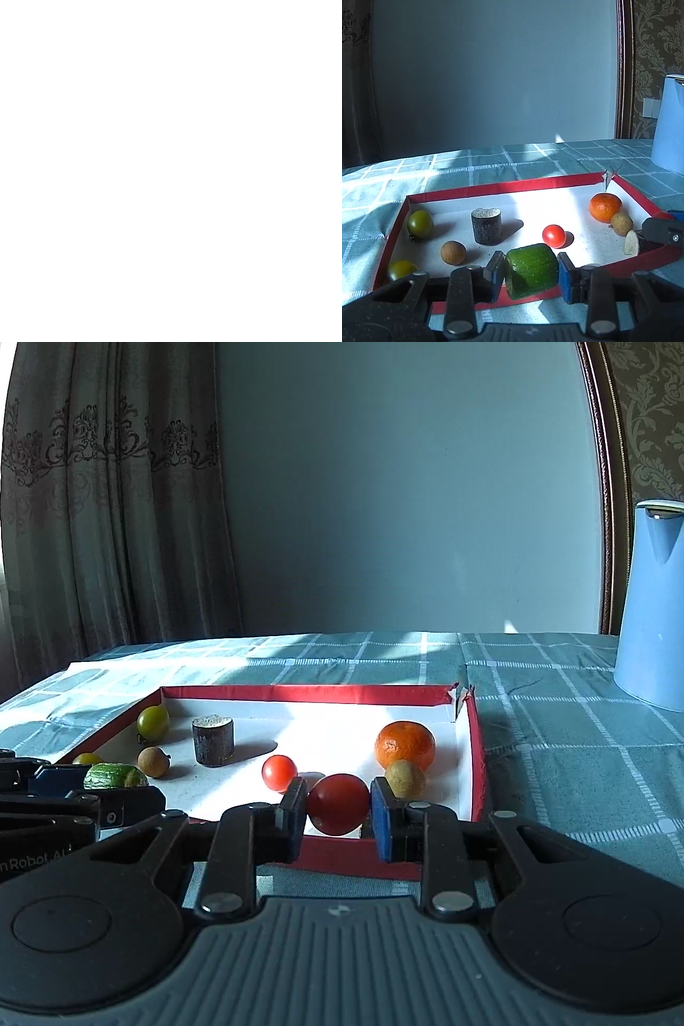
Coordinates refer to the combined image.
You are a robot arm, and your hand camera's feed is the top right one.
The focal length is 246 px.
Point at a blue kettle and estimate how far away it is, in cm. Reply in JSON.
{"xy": [681, 123], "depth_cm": 46.1}
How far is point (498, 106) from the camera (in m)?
1.08
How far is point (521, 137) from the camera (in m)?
1.15
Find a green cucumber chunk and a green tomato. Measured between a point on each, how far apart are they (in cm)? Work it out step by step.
Green cucumber chunk: at (531, 271), depth ≈ 13.5 cm
Green tomato: at (420, 223), depth ≈ 26.8 cm
Gap in the image plane ≈ 13.2 cm
Depth gap = 26.8 - 13.5 = 13.3 cm
Straight-line distance = √(gap in the image plane² + depth gap²) = √(13.2² + 13.3²) = 18.7 cm
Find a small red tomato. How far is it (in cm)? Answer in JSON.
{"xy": [553, 236], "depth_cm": 26.5}
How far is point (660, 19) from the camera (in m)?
0.77
